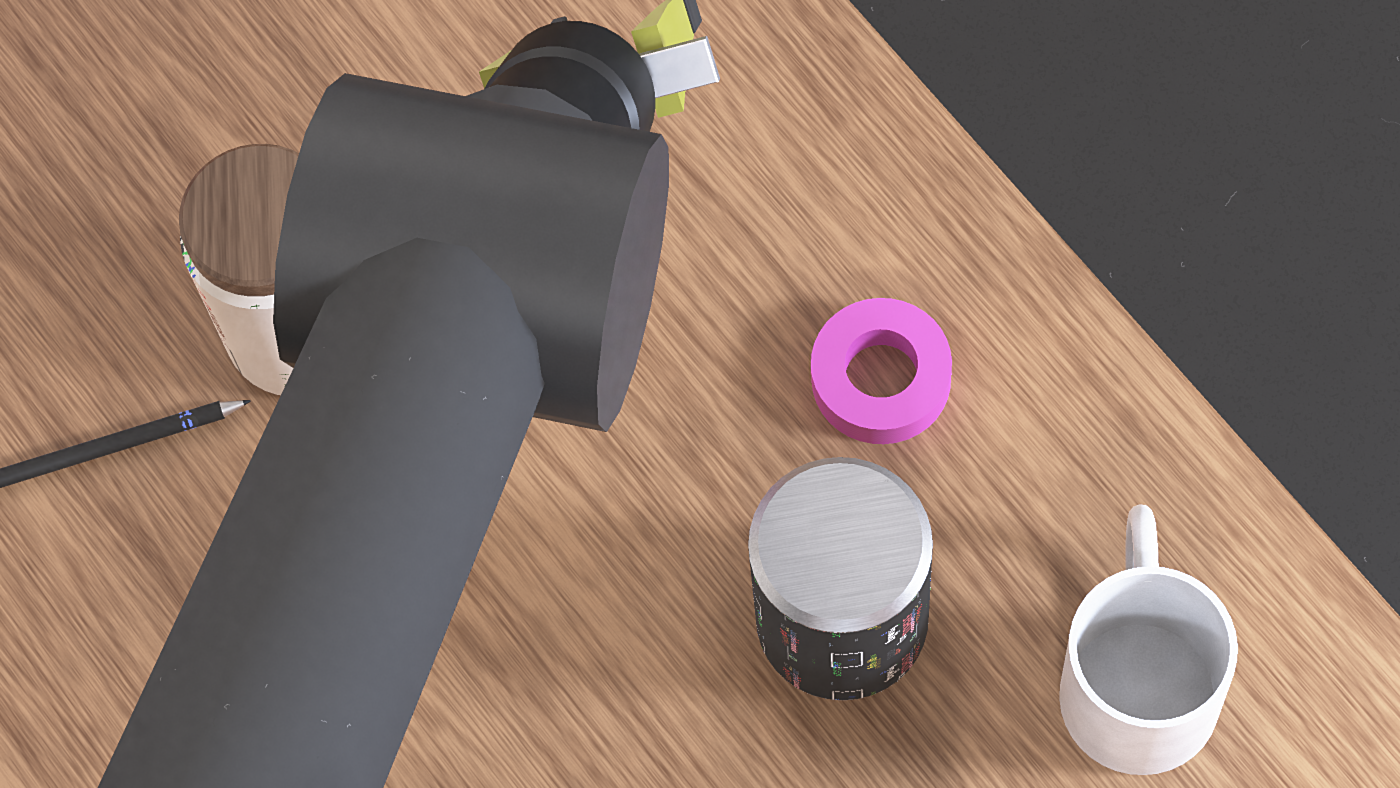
the point at (914, 420) camera range	1.52 meters
farther from lens, the can at (841, 577) or the point at (260, 619)	the can at (841, 577)
camera range to the point at (267, 365)	1.51 meters
